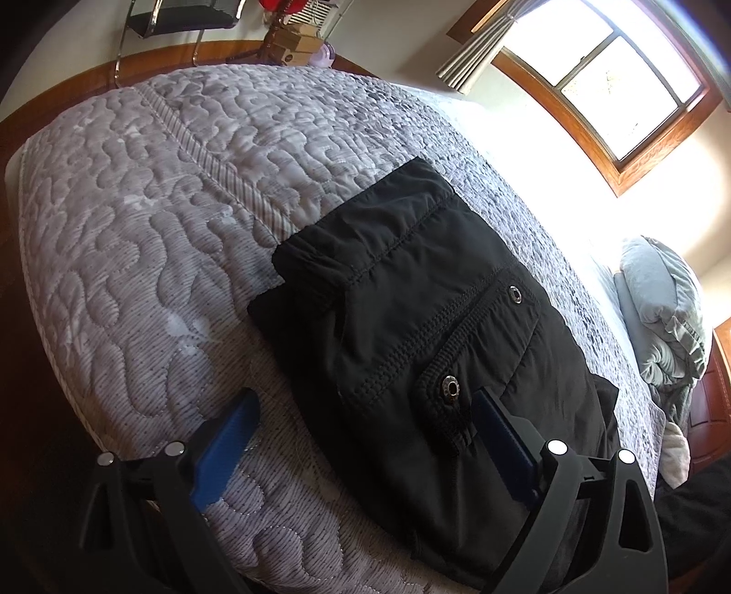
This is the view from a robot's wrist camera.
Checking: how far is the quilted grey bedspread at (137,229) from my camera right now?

about 4.2 inches

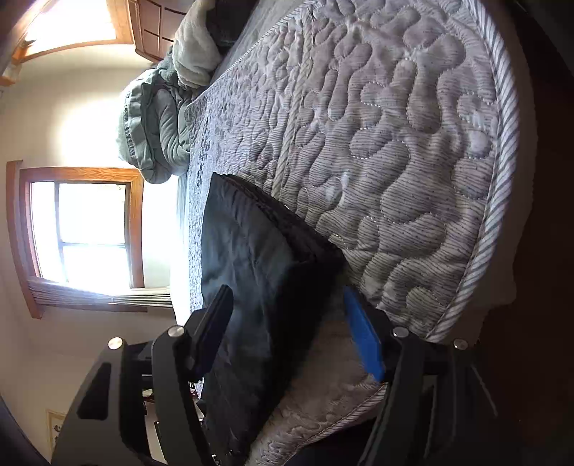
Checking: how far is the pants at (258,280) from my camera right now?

about 5.5 inches

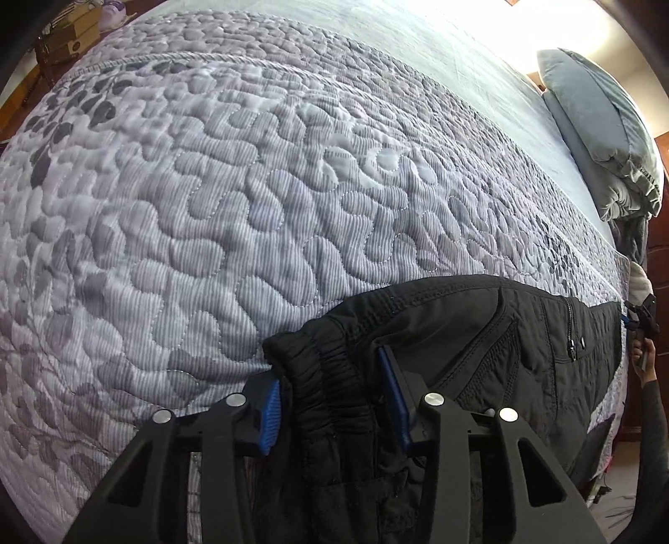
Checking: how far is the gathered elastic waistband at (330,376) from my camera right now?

about 3.8 inches

